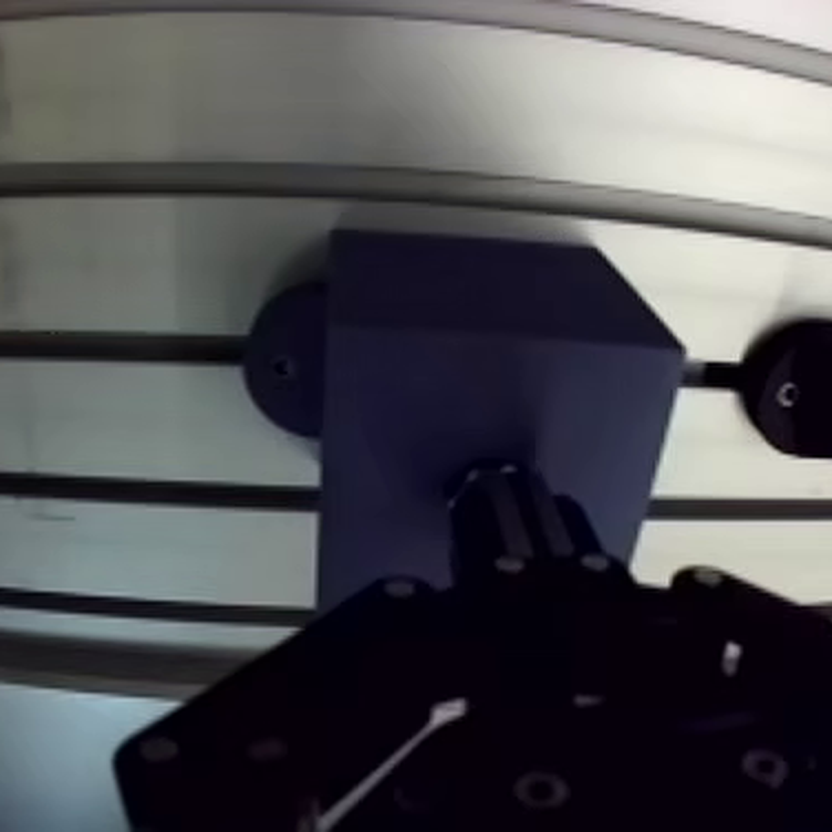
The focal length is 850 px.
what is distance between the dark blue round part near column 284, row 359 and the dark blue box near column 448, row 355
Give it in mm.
74

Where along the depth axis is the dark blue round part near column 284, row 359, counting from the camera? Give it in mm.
231

